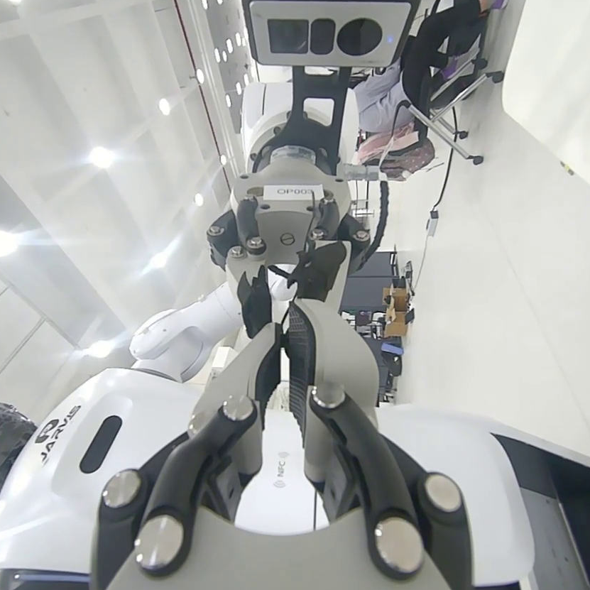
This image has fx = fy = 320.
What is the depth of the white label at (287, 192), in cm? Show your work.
True span ≈ 3.5 cm
Endpoints: (264, 192), (323, 192)
Apparent span = 323 - 264 = 59 px
Depth = focal length × true span / apparent span = 320 × 3.5 / 59 = 19.0 cm
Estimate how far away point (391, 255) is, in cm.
475.8
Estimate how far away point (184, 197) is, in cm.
572.2
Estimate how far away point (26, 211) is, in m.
3.751
